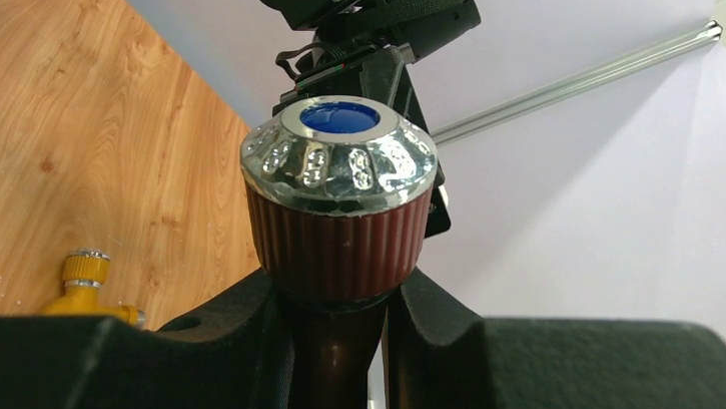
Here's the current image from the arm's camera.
Prompt: Which way sideways should the brass-yellow faucet move so that it sits halfway across the photo horizontally?
Response: Right

Prompt: Getting the brass-yellow faucet to the ribbed knob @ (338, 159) means moving it which way on screen, right or left?
Response: Right

Prompt: in terms of distance from the camera, is the ribbed knob farther or closer than the brass-yellow faucet?
Response: Closer

Prompt: If someone slid the brass-yellow faucet over to the ribbed knob, would it travel up or down in the frame?
Response: Up

Prompt: At a 0.018 meters opening, is the ribbed knob narrow enough for the gripper fingers?
Response: No

